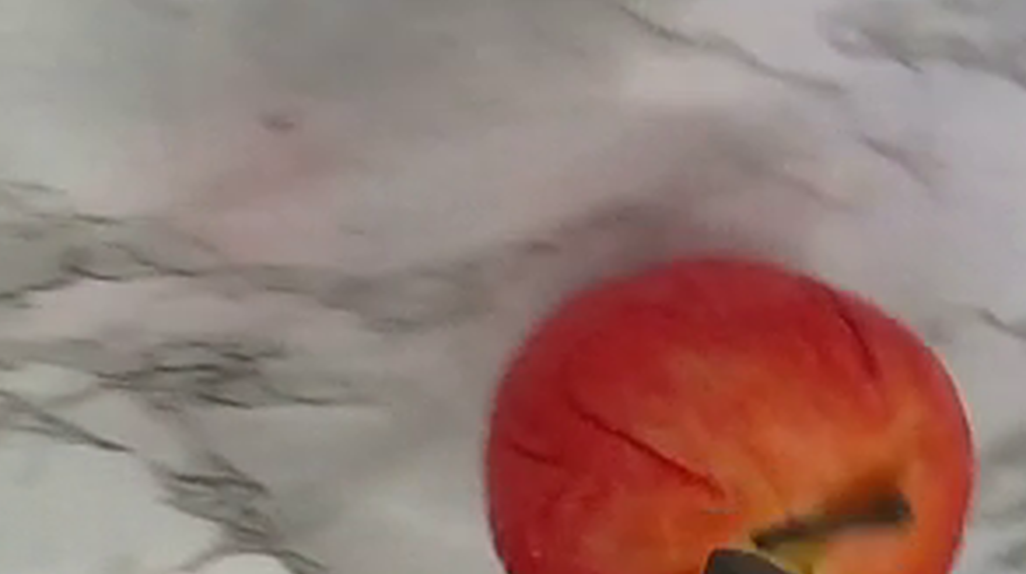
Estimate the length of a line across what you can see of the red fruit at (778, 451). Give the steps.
Actual span ≈ 7.0 cm
Edges: (507, 565), (949, 380)
Apparent span = √((949 - 507)² + (565 - 380)²) = 479 px
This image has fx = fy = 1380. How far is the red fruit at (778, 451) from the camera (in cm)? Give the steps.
Depth = focal length × actual span / apparent span = 1380 × 7.0 / 479 = 20.2 cm
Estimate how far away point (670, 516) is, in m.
0.191
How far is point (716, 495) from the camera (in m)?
0.190
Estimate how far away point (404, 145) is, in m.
0.209
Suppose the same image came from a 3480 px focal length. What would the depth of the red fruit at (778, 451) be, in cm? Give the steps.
Depth = focal length × actual span / apparent span = 3480 × 7.0 / 479 = 50.9 cm
